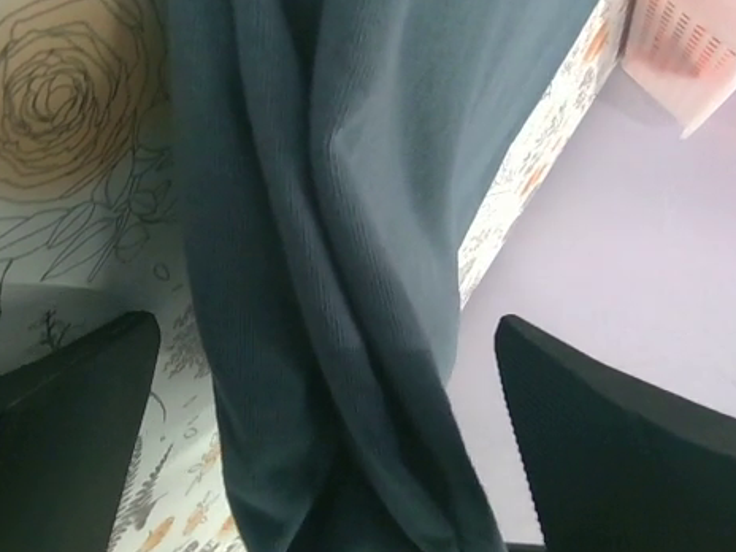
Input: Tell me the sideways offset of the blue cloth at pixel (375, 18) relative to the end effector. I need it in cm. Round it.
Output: right 1
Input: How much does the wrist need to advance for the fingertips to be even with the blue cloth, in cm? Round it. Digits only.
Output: 1
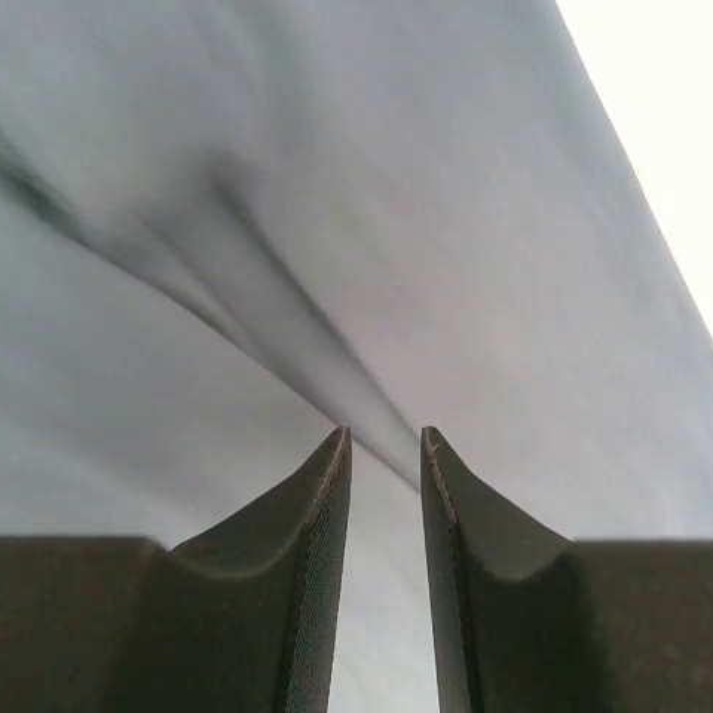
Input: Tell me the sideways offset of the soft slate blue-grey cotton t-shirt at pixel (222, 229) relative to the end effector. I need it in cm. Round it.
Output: left 5
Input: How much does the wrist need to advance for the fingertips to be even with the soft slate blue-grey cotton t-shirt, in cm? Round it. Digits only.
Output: 6
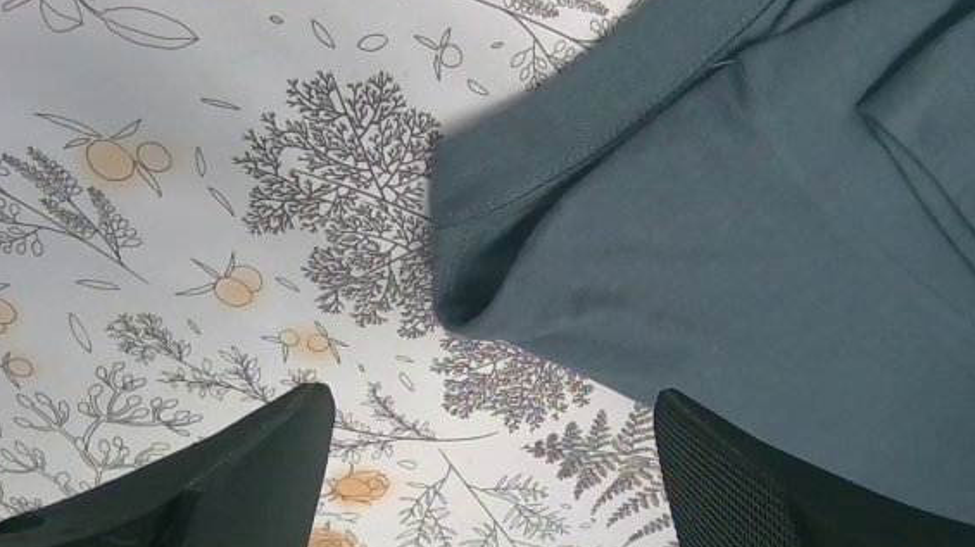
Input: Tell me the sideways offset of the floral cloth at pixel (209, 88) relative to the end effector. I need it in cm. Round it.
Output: left 7
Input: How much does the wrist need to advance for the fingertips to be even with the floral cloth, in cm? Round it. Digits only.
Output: 7
